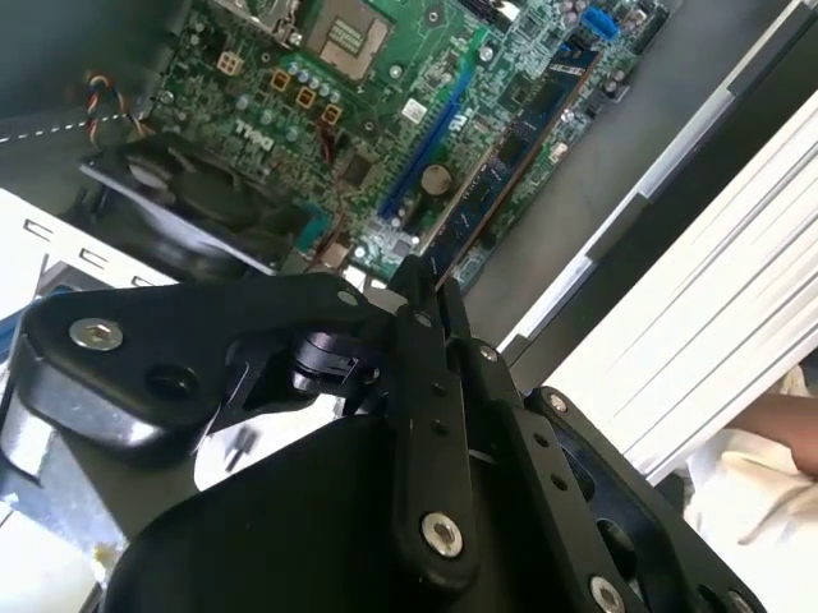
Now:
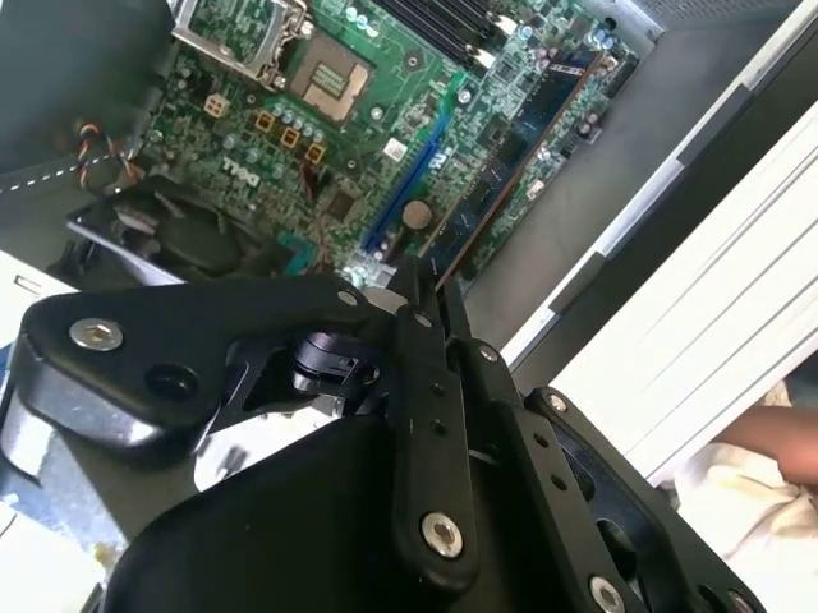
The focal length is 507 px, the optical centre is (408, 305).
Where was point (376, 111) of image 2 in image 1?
[395, 70]
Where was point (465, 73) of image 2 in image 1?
[488, 28]
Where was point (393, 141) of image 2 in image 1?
[411, 101]
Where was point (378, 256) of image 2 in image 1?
[396, 223]
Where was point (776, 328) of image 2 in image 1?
[802, 301]
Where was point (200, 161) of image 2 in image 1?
[212, 123]
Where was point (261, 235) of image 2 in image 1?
[276, 196]
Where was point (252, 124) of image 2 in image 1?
[266, 84]
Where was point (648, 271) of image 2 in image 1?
[693, 213]
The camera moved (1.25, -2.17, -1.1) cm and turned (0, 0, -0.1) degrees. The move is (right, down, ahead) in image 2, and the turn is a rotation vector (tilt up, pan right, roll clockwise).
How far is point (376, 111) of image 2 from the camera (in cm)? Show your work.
Same point in image 1: (395, 70)
Lens distortion: small
Corrected for the turn = (395, 70) rotated by (0, 0, 0.1) degrees = (395, 70)
Parallax in y = 70 - 111 = -41 px
Pixels from centre = 70 - 305 = -235 px
Depth = (focal length * move down - pixels from centre * move ahead) / parallax = (507 * (-2.17) - (-235) * (-1.1)) / (-41) = (-1100.19 - 258.5) / (-41) = -1358.69 / (-41) = 33.1 cm
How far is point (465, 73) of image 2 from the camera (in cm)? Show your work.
Same point in image 1: (488, 28)
Lens distortion: small
Corrected for the turn = (488, 28) rotated by (0, 0, 0.1) degrees = (488, 28)
Parallax in y = 28 - 73 = -45 px
Pixels from centre = 28 - 305 = -277 px
Depth = (focal length * move down - pixels from centre * move ahead) / parallax = (507 * (-2.17) - (-277) * (-1.1)) / (-45) = (-1100.19 - 304.7) / (-45) = -1404.89 / (-45) = 31.2 cm
